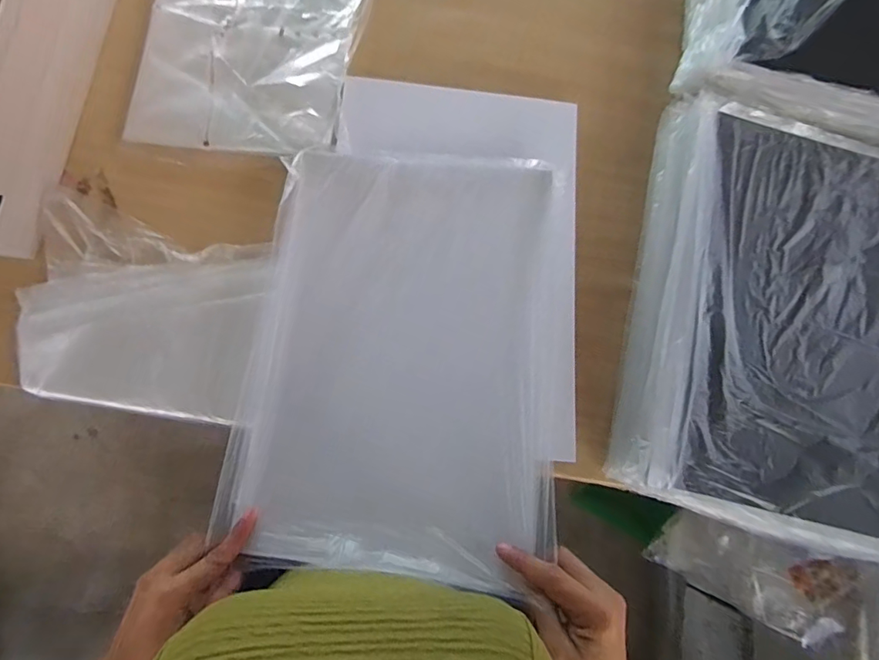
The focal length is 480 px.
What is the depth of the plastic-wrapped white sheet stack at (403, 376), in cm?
43.1
